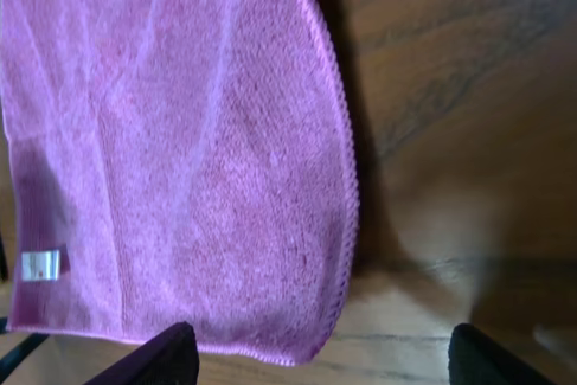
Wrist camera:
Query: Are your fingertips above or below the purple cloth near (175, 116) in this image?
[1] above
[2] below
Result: [2]
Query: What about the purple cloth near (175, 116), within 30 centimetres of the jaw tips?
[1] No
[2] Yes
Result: [2]
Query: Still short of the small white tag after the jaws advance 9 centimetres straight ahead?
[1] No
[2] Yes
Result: [2]
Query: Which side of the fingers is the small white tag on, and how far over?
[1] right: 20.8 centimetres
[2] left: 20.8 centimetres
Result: [2]
